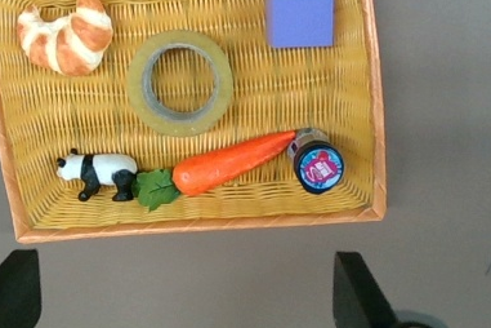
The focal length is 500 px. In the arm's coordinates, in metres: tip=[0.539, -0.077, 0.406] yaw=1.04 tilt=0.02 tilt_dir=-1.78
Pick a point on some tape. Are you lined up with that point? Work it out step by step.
Tape: at (169, 122)
Spot straight below the gripper: (214, 119)
Error right in the picture ≈ -0.046 m
Error up in the picture ≈ -0.002 m
Picture right, in the arm's axes = (cos(yaw), sin(yaw)) = (cos(1.04), sin(1.04)) = (0.506, 0.862)
Picture up, in the arm's axes = (-sin(yaw), cos(yaw)) = (-0.862, 0.506)
Move = error right × picture right + error up × picture up = -0.046 × (0.506, 0.862) + (-0.002) × (-0.862, 0.506) = (-0.022, -0.041) m
Goal = tip + move = (0.539, -0.077) + (-0.022, -0.041) = (0.517, -0.118) m
Length of the move = √((-0.022)² + (-0.041)²) = 0.047 m
Lined up (within 0.02 m)? 0.047 ≥ 0.02, so no
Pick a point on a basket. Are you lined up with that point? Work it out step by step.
Basket: at (49, 112)
Spot straight below the gripper: (214, 119)
Error right in the picture ≈ -0.188 m
Error up in the picture ≈ 0.003 m
Picture right, in the arm's axes = (cos(yaw), sin(yaw)) = (cos(1.04), sin(1.04)) = (0.506, 0.862)
Picture up, in the arm's axes = (-sin(yaw), cos(yaw)) = (-0.862, 0.506)
Move = error right × picture right + error up × picture up = -0.188 × (0.506, 0.862) + 0.003 × (-0.862, 0.506) = (-0.098, -0.161) m
Goal = tip + move = (0.539, -0.077) + (-0.098, -0.161) = (0.441, -0.238) m
Length of the move = √((-0.098)² + (-0.161)²) = 0.188 m
Lined up (within 0.02 m)? 0.188 ≥ 0.02, so no
